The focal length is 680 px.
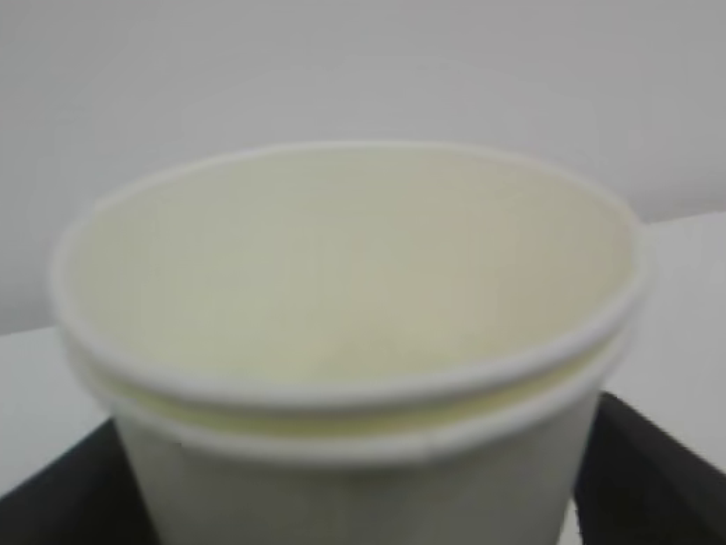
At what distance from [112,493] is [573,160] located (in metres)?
0.239

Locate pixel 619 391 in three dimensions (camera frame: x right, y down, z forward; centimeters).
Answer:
(7.0, 3.2, 18.9)

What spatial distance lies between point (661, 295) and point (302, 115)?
13.8 centimetres

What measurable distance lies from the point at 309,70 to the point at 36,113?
0.087 metres

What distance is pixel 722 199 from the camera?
324mm

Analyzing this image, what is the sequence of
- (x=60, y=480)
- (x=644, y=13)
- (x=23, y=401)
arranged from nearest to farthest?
(x=60, y=480)
(x=23, y=401)
(x=644, y=13)

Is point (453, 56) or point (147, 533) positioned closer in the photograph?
point (147, 533)

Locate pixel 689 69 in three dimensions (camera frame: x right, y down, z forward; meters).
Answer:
(0.131, -0.082, 0.279)

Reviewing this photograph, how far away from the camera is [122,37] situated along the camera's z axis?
21.0 centimetres

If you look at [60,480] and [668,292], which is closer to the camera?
[60,480]

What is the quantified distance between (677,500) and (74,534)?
73mm

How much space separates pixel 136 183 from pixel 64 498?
167 mm

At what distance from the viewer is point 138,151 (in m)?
0.231

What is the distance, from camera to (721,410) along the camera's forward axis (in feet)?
0.595

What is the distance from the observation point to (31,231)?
23.4cm

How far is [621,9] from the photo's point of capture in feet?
0.839

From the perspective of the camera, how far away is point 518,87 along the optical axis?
0.854ft

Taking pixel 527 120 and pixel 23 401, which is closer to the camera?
pixel 23 401

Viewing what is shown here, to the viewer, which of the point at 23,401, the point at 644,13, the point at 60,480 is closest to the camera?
the point at 60,480

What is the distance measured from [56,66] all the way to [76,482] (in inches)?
6.32

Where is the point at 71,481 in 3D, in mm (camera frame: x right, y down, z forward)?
(-37, 27, 89)

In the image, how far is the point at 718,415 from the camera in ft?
0.587

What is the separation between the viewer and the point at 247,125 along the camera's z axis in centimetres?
23.7
